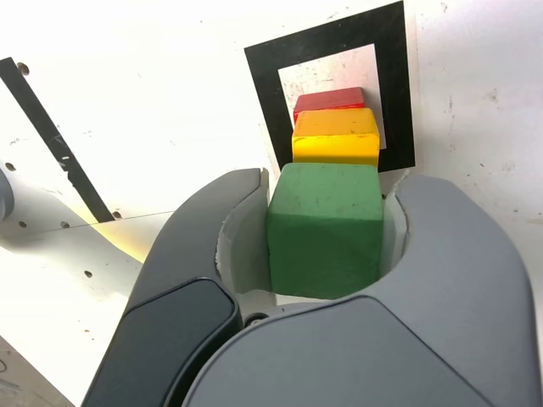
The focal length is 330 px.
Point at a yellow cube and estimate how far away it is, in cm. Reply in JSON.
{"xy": [340, 136], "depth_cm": 15.2}
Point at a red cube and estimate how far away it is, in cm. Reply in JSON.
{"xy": [349, 97], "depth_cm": 19.9}
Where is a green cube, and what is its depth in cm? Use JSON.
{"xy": [348, 229], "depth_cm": 10.8}
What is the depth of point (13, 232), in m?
0.348
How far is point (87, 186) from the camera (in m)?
0.297
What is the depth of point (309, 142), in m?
0.156
